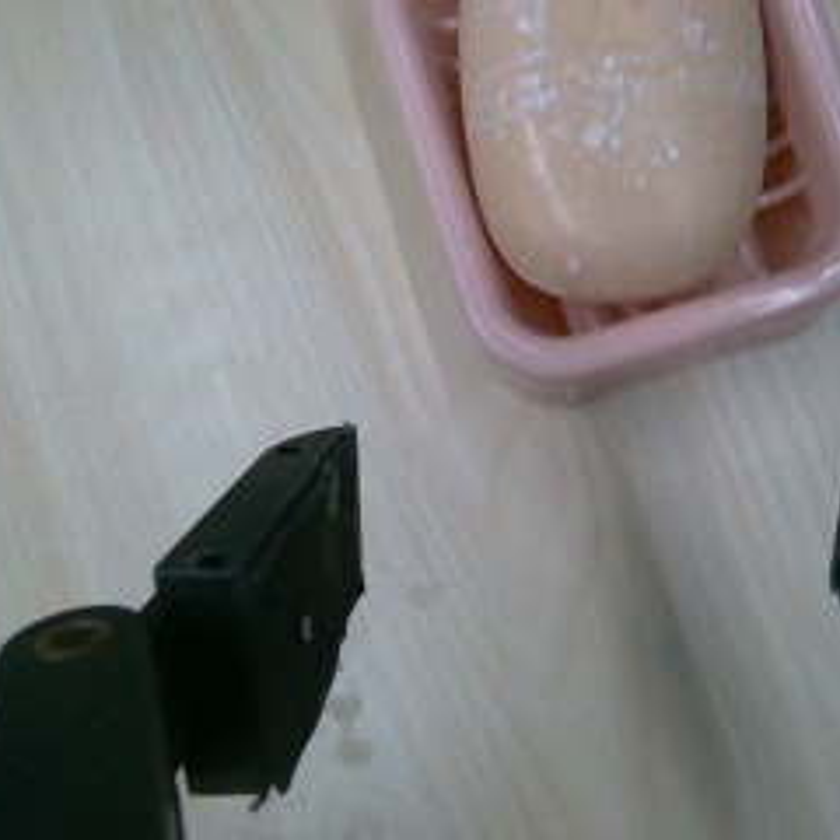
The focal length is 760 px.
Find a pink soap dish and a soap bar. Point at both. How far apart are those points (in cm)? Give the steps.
Pink soap dish: pixel (568, 348), depth ≈ 14.6 cm
Soap bar: pixel (614, 85), depth ≈ 13.6 cm
Offset across the image ≈ 4.7 cm
Depth offset = 14.6 - 13.6 = 1.0 cm
Straight-line distance = √(offset across the image² + depth offset²) = √(4.7² + 1.0²) = 4.8 cm
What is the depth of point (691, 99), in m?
0.136
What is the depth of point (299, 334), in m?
0.183
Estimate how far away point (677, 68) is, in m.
0.136
